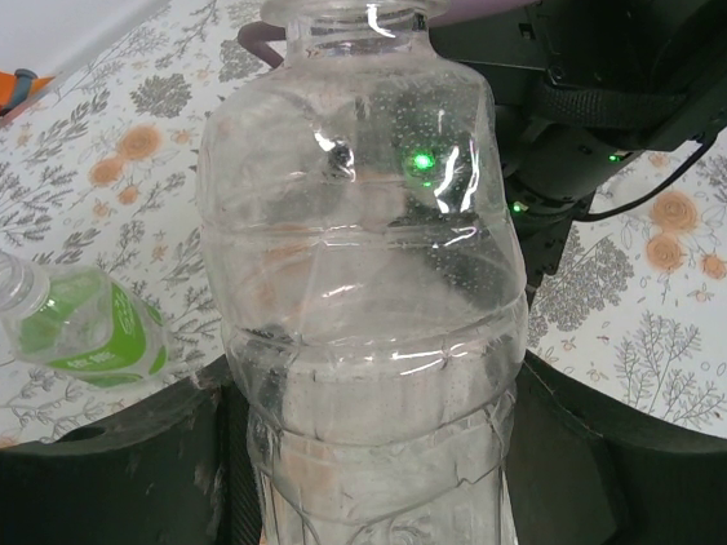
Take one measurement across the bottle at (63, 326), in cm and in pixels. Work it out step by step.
Real size ≈ 6.2 cm
Opposite edges: (49, 366), (85, 267)
Size in pixels = √((85 - 49)² + (366 - 267)²) = 105 px
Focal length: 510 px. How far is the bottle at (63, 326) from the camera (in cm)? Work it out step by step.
Depth = focal length × real size / size in pixels = 510 × 6.2 / 105 = 30.1 cm
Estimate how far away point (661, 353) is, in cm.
37.6
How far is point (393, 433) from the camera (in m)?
0.079
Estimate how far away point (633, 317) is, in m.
0.388
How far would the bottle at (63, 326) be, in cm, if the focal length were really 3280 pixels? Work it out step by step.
Depth = focal length × real size / size in pixels = 3280 × 6.2 / 105 = 193.7 cm
